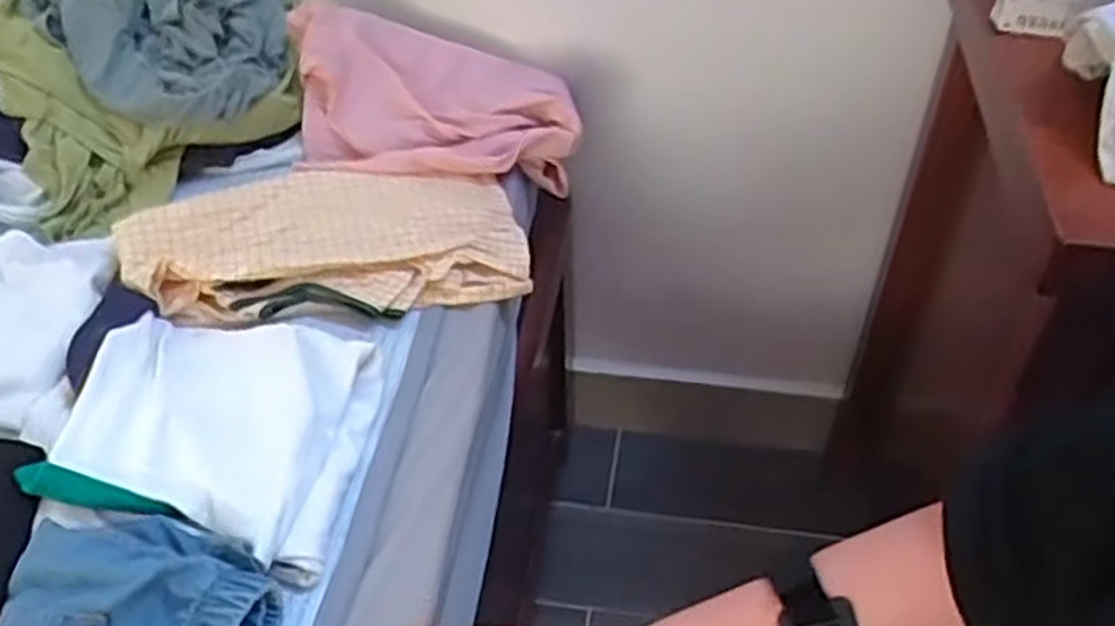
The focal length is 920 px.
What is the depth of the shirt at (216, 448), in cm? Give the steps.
Opposite edges: (100, 347), (355, 472)
Actual size ≈ 18.6 cm
Size in the image = sqrt((355 - 100)^2 + (472 - 347)^2) = 284 px
Depth = focal length * actual size / size in the image = 920 * 18.6 / 284 = 60.3 cm
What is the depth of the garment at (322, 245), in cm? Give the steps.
Opposite edges: (117, 258), (525, 232)
Actual size ≈ 33.3 cm
Size in the image = sqrt((525 - 117)^2 + (258 - 232)^2) = 409 px
Depth = focal length * actual size / size in the image = 920 * 33.3 / 409 = 74.9 cm
